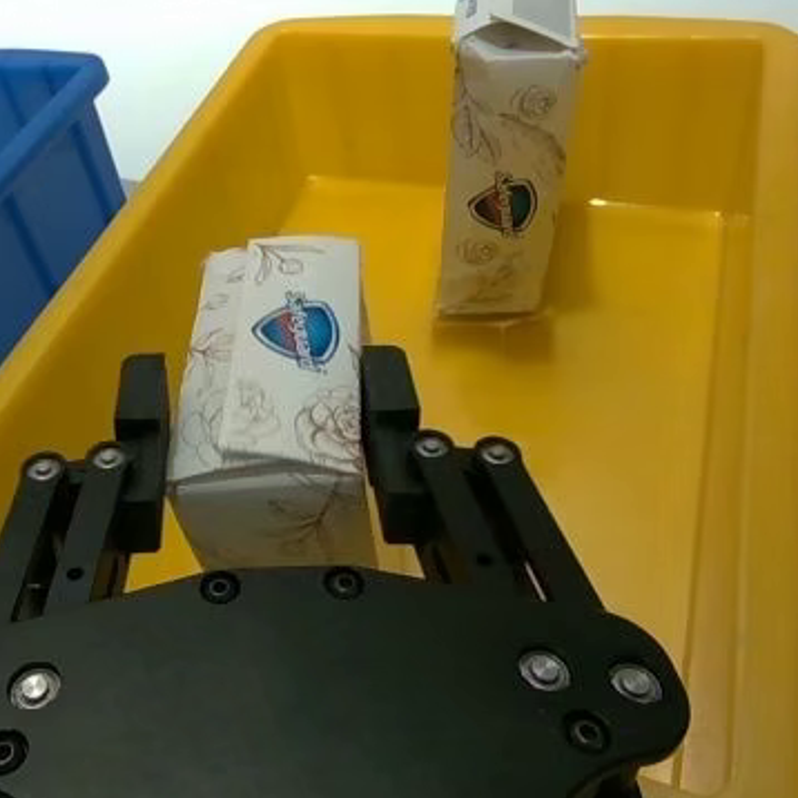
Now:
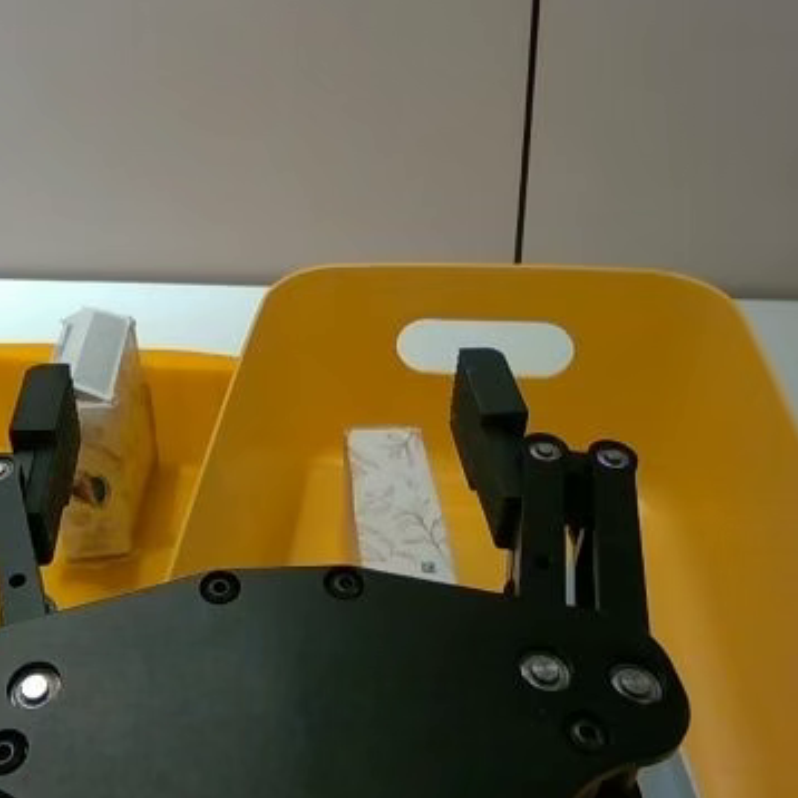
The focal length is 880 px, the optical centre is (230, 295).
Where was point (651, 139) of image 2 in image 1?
out of view
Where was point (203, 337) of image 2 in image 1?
hidden
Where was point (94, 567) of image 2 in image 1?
[493, 325]
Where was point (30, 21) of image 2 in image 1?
out of view
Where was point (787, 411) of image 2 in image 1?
out of view
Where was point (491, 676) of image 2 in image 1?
on the gripper
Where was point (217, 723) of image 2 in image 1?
on the gripper
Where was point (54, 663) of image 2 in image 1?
on the gripper
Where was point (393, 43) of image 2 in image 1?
out of view
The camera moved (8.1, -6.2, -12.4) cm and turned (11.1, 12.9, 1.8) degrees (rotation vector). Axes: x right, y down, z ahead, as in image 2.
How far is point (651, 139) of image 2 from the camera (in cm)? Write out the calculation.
Same point in image 1: out of view, so can't triangulate
Depth ≈ 46.9 cm
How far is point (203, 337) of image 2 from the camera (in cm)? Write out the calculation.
Same point in image 1: hidden, so can't triangulate
Depth ≈ 54.8 cm
